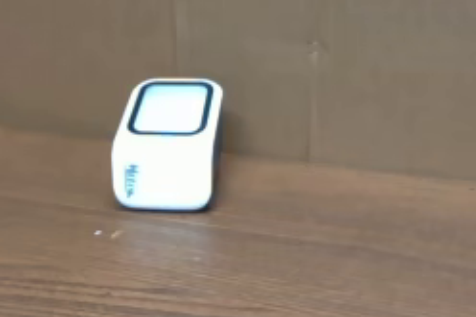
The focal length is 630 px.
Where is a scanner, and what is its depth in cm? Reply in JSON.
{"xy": [167, 143], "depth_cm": 54.1}
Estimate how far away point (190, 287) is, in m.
0.450
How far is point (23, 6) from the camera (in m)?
0.713
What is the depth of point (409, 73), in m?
0.582
